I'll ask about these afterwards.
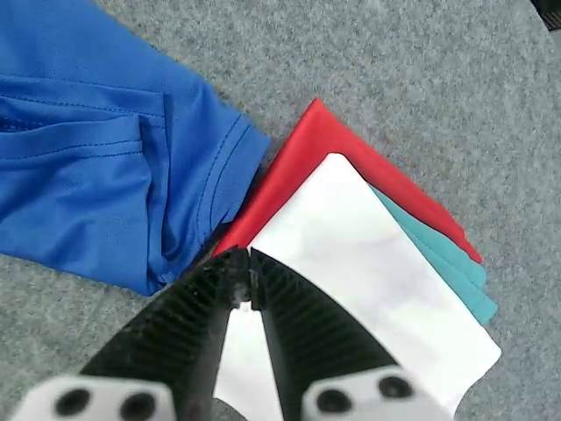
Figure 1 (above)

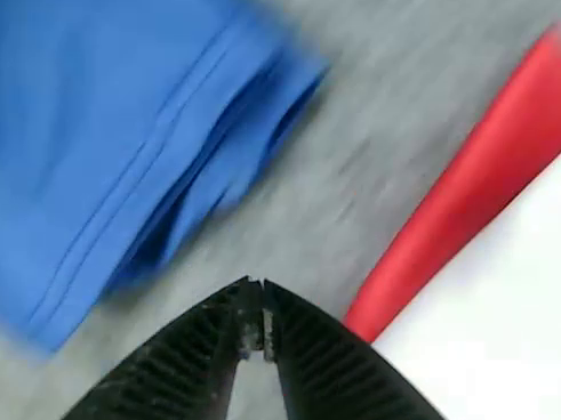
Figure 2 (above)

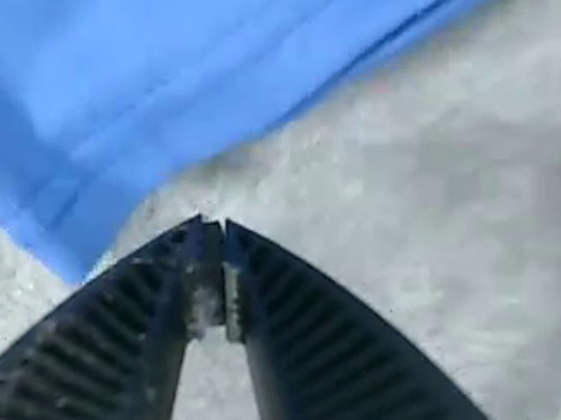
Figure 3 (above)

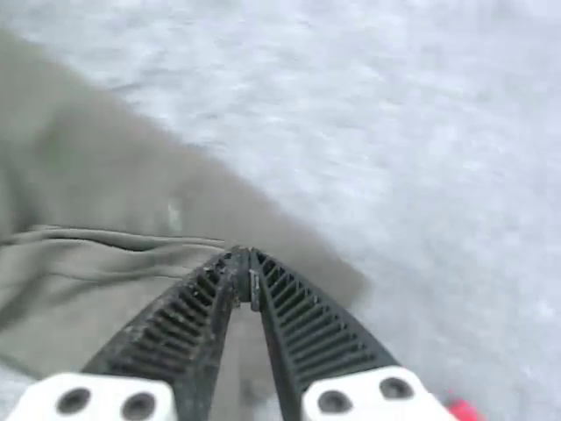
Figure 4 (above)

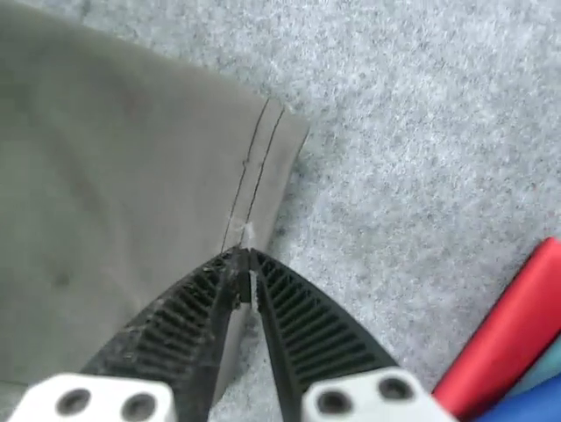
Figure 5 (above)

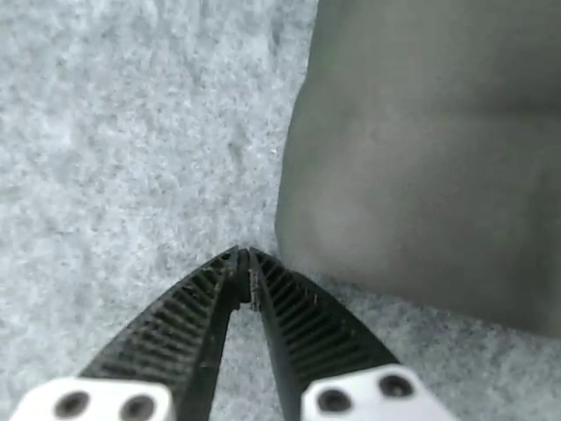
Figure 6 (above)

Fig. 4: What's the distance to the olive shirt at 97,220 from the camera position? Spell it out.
One hundred ninety-one millimetres

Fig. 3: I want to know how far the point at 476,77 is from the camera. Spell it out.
One hundred fifty-five millimetres

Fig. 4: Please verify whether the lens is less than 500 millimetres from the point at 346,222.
Yes

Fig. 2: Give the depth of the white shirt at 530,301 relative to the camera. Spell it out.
One hundred sixty-five millimetres

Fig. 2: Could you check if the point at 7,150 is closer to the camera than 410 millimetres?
Yes

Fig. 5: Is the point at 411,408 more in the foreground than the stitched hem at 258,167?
Yes

